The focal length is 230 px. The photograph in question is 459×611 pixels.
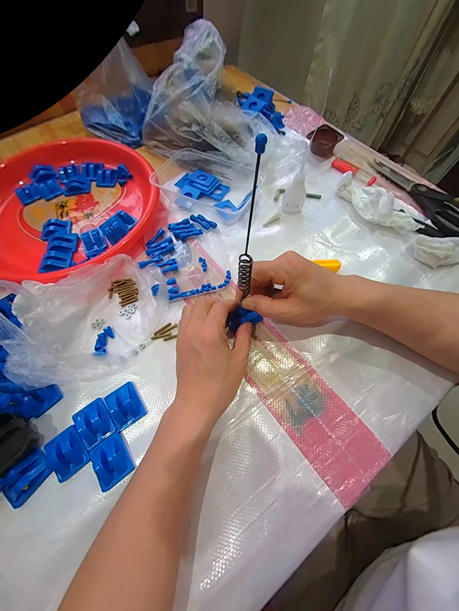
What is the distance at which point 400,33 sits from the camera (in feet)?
2.915

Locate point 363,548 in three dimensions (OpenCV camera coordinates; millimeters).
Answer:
(207, 378, 357)

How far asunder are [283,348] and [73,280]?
27.3 cm

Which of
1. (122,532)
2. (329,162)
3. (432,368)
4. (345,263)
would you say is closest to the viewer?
(122,532)

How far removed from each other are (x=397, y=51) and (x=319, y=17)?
0.495 metres

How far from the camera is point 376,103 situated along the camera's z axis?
3.723 feet

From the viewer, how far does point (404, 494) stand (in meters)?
0.347

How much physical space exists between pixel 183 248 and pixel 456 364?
38.1 cm

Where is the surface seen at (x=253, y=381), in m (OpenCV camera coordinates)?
(0.030, 0.093, 0.280)

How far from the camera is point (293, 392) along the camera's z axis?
273mm

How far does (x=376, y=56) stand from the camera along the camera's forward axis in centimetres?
90.8

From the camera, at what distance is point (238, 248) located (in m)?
0.363

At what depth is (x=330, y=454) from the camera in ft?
0.806

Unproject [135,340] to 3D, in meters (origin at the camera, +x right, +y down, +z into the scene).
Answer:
(-0.124, 0.046, 0.303)

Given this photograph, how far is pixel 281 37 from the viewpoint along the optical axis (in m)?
0.801

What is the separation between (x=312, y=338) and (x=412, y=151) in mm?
2016

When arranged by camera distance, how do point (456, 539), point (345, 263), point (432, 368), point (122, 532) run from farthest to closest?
point (345, 263) → point (432, 368) → point (456, 539) → point (122, 532)

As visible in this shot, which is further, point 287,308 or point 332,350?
point 332,350

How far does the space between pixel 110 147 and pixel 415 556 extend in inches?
27.21

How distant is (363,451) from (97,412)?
295 millimetres

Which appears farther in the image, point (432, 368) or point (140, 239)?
point (140, 239)

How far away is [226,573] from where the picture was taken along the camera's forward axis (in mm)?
211

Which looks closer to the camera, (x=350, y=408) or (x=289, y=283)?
(x=289, y=283)
